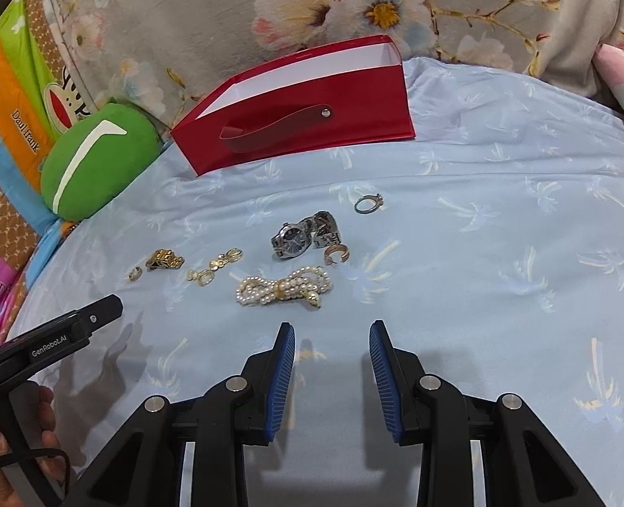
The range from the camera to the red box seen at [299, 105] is 28.9 cm.
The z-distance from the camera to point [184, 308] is 19.9 cm.
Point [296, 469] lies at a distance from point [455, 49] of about 66.9 cm.
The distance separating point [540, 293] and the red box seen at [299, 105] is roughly 29.7 cm.
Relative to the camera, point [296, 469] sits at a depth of 10.1 cm.
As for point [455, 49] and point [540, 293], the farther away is point [455, 49].
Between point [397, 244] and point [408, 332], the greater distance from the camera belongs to point [397, 244].
